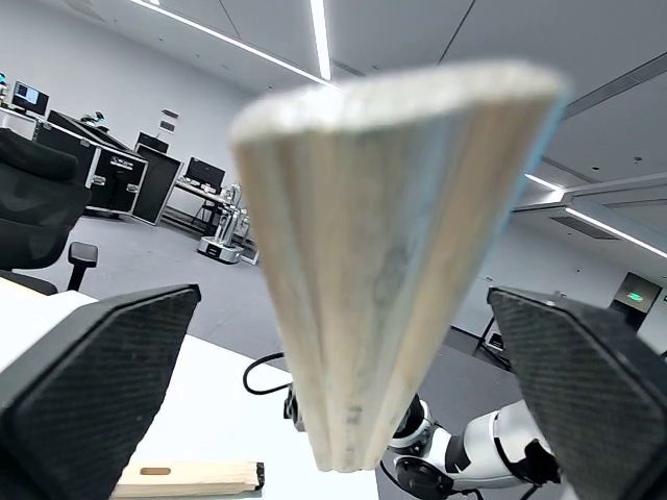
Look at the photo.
Prompt: Range to pixel (287,173)?
a. 13.9 cm
b. 3.9 cm
c. 7.3 cm
Response: c. 7.3 cm

Prompt: How far from the camera would you say pixel (171,317) is?
a. 7.8 cm
b. 16.7 cm
Response: a. 7.8 cm

Prompt: What's the distance from my viewpoint to pixel (186,384)?
a. 54.9 cm
b. 34.2 cm
Response: a. 54.9 cm

Prompt: What's the distance between pixel (374,267) and pixel (197,416)?
a. 25.0 cm
b. 52.8 cm
Response: b. 52.8 cm

